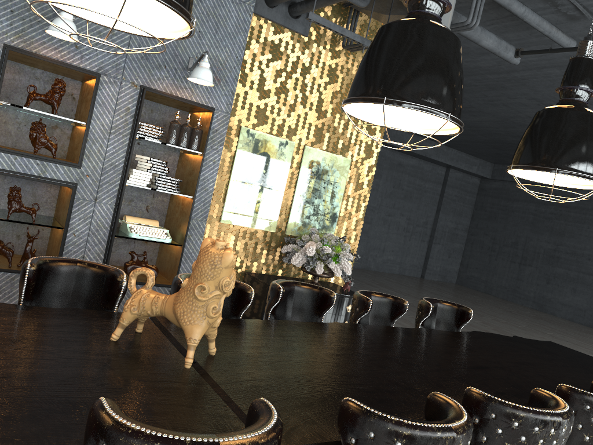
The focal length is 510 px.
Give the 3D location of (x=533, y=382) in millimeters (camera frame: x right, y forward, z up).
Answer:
(1402, 3037, -974)

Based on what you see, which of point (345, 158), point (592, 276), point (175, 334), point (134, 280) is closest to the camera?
point (134, 280)

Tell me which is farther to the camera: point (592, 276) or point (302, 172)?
point (592, 276)

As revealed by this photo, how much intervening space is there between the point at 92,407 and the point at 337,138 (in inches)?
212

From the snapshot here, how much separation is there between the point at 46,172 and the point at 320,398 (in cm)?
344

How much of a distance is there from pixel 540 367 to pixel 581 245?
13154 mm

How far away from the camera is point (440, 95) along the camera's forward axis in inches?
91.9

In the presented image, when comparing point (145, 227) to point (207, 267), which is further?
point (145, 227)

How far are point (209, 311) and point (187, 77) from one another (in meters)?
3.41

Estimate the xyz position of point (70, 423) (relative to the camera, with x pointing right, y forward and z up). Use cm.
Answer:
(-63, 142, -57)

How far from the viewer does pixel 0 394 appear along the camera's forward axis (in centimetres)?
149

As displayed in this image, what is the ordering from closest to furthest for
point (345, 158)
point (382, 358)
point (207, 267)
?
1. point (207, 267)
2. point (382, 358)
3. point (345, 158)

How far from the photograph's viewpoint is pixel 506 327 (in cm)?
1089

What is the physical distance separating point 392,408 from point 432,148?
14533mm

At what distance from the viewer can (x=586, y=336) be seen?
1226cm

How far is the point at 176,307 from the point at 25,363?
567mm

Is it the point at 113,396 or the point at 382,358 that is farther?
the point at 382,358

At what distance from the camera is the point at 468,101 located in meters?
10.3

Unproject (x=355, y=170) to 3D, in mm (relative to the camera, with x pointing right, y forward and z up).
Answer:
(749, 6540, 594)

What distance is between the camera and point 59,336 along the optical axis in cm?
204

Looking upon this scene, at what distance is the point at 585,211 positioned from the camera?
14.9 m

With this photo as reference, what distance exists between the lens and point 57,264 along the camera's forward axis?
262 cm

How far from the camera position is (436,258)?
1746 centimetres
